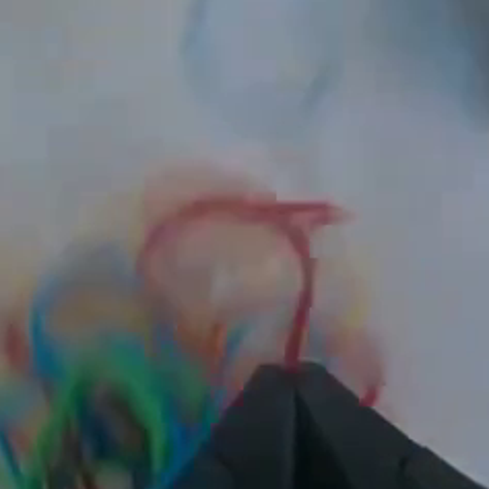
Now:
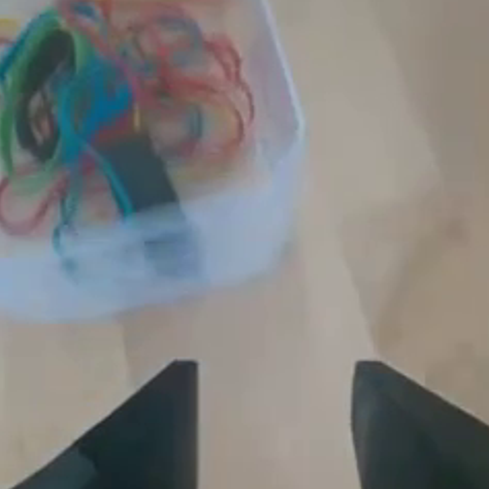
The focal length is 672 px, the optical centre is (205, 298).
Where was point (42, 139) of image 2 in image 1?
out of view
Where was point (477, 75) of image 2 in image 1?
out of view
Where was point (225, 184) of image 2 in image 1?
out of view
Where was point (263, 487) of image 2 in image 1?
out of view
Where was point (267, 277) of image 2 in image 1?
out of view
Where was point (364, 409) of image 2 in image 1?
on the gripper
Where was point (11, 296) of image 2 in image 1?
out of view
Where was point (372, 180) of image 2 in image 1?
out of view
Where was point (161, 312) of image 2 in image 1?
out of view
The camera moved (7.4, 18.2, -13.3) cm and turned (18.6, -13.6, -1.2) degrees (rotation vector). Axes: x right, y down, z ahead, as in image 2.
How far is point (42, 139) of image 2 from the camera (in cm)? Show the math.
Same point in image 1: out of view, so can't triangulate
Depth ~ 27.5 cm
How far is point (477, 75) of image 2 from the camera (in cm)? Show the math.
Same point in image 1: out of view, so can't triangulate
Depth ~ 27.9 cm
